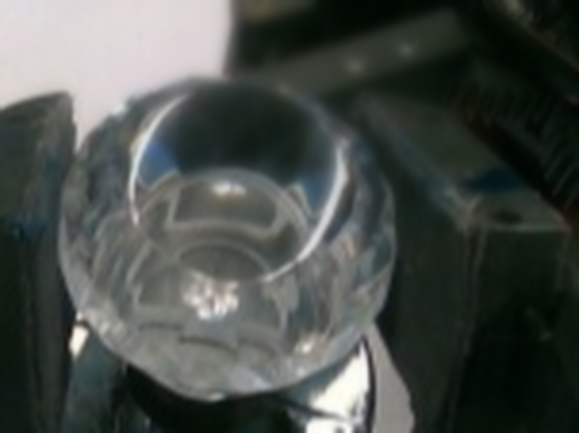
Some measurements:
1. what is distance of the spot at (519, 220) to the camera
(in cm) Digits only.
8.2
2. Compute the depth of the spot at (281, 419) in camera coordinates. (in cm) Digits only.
11.6
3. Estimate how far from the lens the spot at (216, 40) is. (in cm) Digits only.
41.8
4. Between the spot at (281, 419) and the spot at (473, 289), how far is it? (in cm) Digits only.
4.3
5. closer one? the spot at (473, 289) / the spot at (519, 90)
spot at (473, 289)
